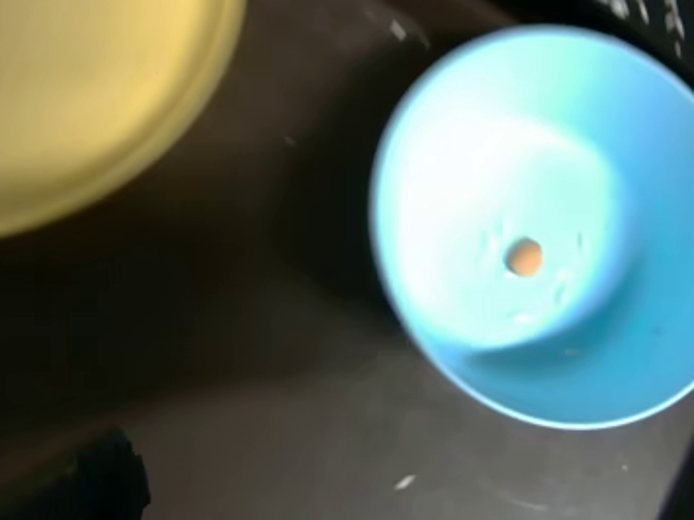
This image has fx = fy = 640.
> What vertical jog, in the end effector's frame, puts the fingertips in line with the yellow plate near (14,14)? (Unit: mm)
up by 48
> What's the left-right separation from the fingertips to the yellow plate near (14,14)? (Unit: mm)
left by 128
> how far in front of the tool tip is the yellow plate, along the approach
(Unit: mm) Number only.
143
